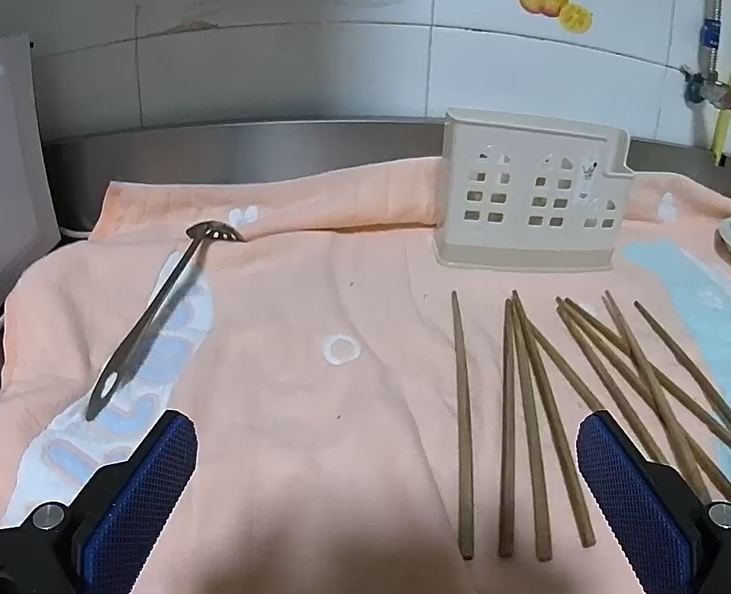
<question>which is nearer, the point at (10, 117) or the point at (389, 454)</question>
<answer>point at (389, 454)</answer>
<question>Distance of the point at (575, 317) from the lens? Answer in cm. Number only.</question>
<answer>37.0</answer>
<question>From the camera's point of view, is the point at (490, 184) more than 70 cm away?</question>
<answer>Nope</answer>
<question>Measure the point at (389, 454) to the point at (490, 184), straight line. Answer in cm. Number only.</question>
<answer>25.8</answer>
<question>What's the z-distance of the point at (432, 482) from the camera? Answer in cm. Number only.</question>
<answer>23.7</answer>
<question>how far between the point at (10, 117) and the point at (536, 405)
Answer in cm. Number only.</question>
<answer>51.2</answer>
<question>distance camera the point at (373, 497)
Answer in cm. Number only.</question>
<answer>22.9</answer>
